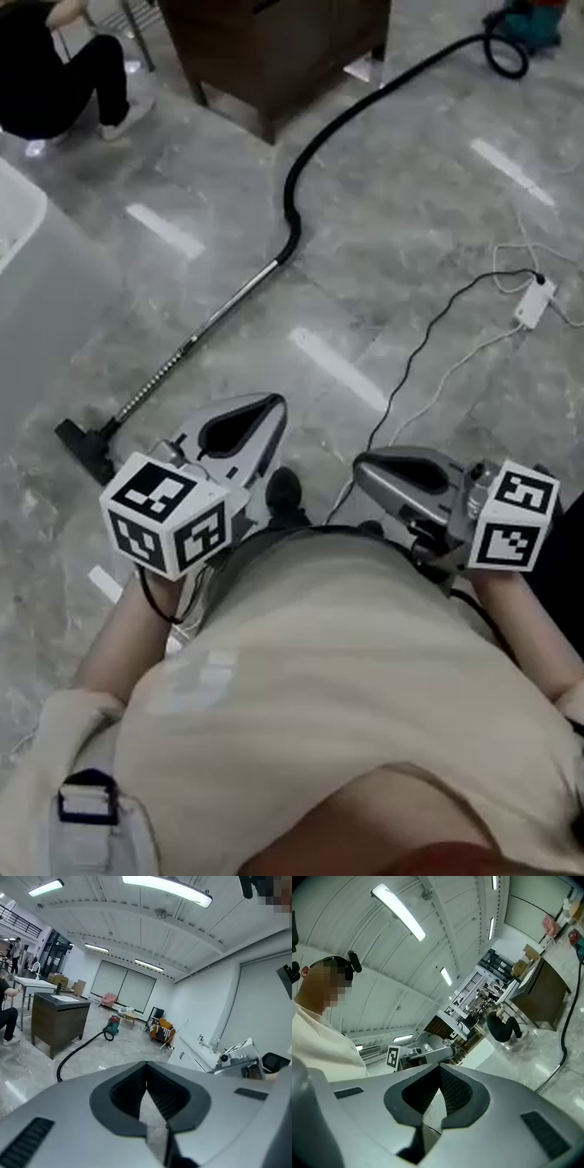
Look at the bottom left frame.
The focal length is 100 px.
If I'm looking through this camera, how far away is the point at (58, 1039) (meters)? 1.03
Pick the nearer of the hose at (73, 1051) and the vacuum cleaner at (112, 1023). hose
Report the point-to-point distance between the point at (58, 1039) and the hose at (73, 1051). Answer in meters. 0.38
Which is farther from the spot the photo was taken from, the point at (107, 929) or the point at (75, 1017)? point at (107, 929)
